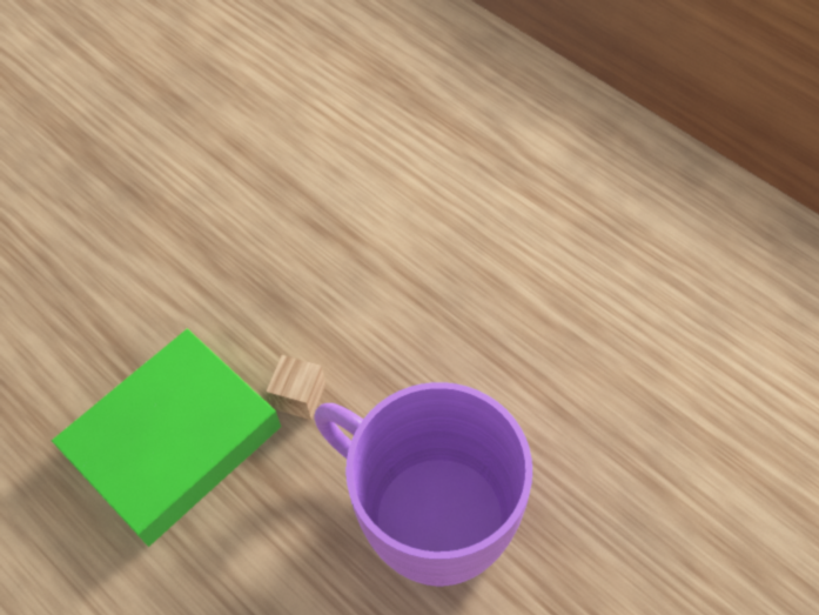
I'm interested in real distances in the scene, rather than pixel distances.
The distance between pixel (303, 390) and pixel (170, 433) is 0.082 meters.
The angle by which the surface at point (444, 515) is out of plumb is 90 deg.
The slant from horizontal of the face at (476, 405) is 89 deg.
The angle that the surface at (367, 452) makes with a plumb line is 2 deg.
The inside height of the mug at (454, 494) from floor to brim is 0.084 meters.
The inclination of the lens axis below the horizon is 60 deg.
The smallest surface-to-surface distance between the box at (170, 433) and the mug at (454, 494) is 0.035 meters.
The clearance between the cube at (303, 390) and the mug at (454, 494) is 0.024 meters.
